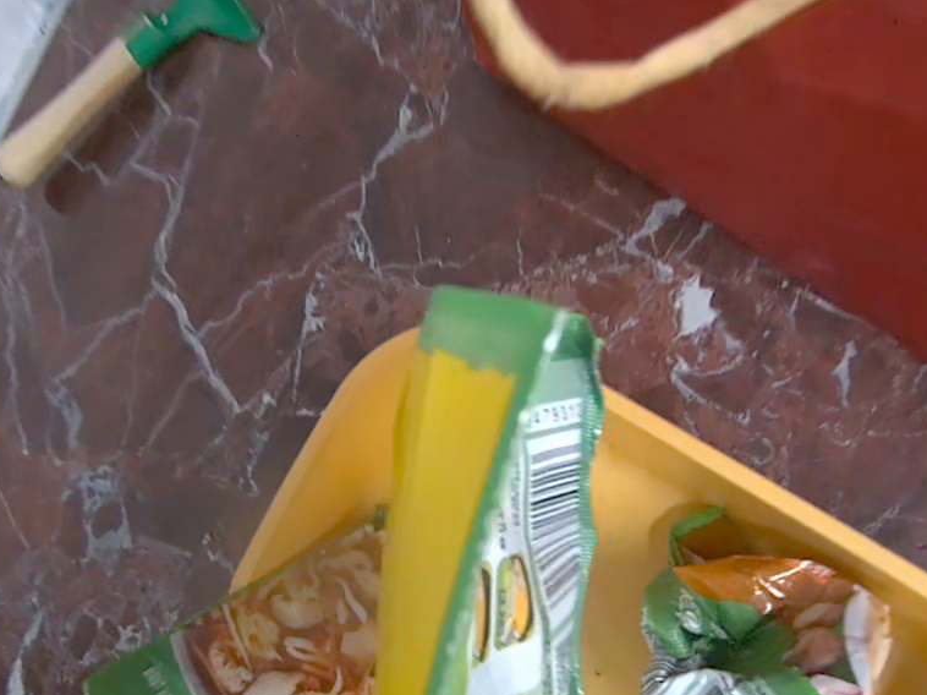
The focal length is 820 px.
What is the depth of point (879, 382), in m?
0.29
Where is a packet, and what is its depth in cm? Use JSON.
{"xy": [769, 633], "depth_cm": 24.6}
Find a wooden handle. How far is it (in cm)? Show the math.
Location: (36, 143)
Endpoints: (2, 178), (129, 52)
Size in pixels = √((129 − 2)² + (178 − 52)²) = 179 px
True size ≈ 8.8 cm
Distance from the camera = focal length × true size / size in pixels = 820 × 8.8 / 179 = 40.3 cm
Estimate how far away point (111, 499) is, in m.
0.40
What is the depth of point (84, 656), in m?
0.40
